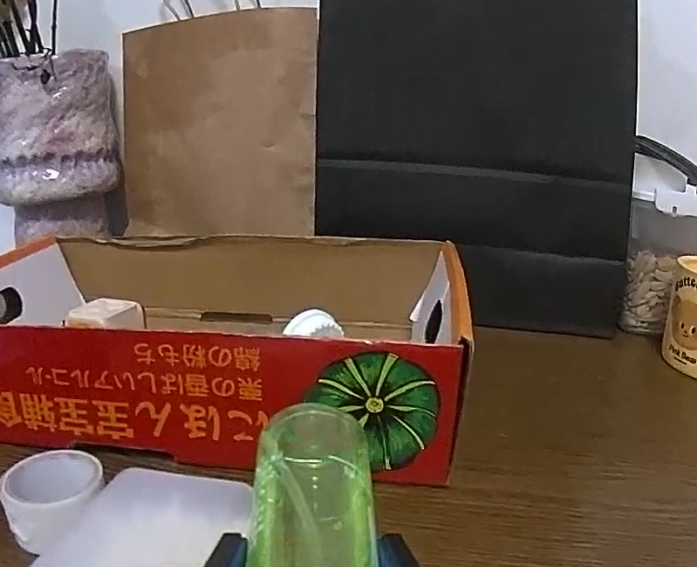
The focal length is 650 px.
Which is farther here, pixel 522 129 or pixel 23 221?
pixel 23 221

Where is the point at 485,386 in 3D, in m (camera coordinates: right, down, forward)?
(0.090, 0.066, 0.416)

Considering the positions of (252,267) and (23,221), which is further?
(23,221)

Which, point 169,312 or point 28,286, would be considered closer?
point 28,286

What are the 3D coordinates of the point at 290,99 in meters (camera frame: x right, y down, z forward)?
(-0.051, -0.172, 0.584)

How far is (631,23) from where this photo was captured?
0.458m

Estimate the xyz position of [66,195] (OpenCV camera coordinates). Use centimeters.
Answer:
(-27.2, -9.4, 59.1)

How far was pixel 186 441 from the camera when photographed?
302 millimetres

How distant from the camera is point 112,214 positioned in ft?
2.267

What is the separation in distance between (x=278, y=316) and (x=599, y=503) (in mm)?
313

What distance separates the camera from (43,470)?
10.17 inches

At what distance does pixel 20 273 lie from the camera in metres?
0.468

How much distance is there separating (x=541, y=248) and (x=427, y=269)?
0.100 m

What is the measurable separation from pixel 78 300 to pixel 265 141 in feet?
0.729

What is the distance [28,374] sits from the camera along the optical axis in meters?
0.301

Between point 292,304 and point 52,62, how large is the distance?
1.091 feet

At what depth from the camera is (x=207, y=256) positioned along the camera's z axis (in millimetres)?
523

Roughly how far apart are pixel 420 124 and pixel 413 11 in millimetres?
96

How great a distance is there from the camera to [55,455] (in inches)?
10.38

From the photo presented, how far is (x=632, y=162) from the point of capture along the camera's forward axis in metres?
0.484

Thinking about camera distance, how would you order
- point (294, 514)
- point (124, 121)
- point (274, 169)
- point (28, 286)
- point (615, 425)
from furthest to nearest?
point (124, 121), point (274, 169), point (28, 286), point (615, 425), point (294, 514)

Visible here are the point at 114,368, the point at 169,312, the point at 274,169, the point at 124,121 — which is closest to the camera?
the point at 114,368

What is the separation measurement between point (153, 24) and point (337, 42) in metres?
0.220
